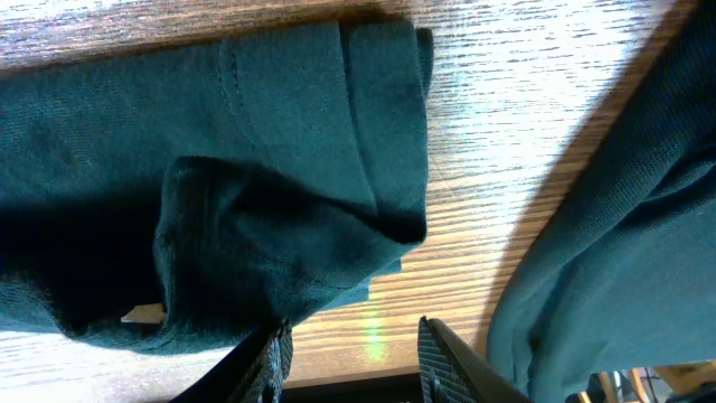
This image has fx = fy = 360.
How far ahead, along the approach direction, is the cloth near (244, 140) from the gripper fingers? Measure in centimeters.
1.1 centimeters
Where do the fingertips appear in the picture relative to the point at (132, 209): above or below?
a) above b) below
b)
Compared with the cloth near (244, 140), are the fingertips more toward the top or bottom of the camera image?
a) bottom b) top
a)
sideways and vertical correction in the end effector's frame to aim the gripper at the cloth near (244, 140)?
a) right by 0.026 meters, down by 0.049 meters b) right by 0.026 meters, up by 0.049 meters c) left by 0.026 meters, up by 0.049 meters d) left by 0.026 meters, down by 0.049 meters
c)
